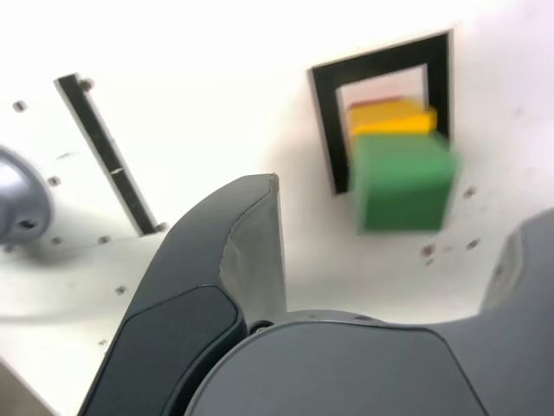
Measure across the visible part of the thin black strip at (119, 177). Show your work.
Actual size ≈ 14.8 cm
Edge pixels: (64, 76), (150, 233)
Size in pixels = sqrt((150 - 64)^2 + (233 - 76)^2) = 179 px
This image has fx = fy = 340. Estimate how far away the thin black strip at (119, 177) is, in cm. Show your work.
Distance = focal length * actual size / size in pixels = 340 * 14.8 / 179 = 28.1 cm
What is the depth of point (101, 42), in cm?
24.3
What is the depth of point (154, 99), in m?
0.261
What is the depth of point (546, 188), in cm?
27.6
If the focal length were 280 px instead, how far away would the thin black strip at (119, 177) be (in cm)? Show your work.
Distance = focal length * actual size / size in pixels = 280 * 14.8 / 179 = 23.2 cm
